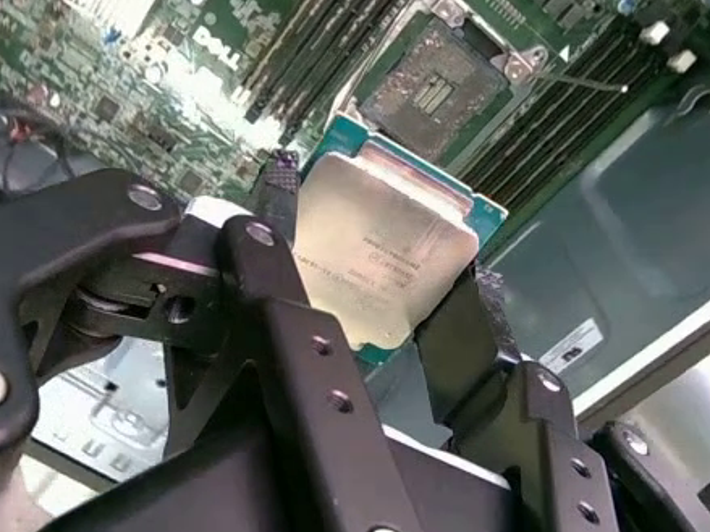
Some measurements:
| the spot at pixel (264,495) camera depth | 6.8 cm. |
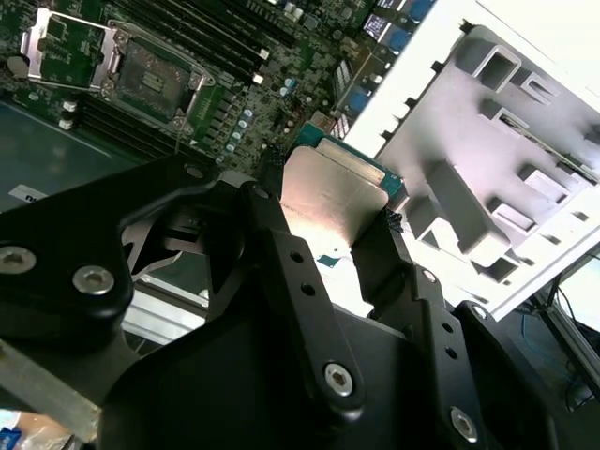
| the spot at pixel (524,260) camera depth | 47.5 cm. |
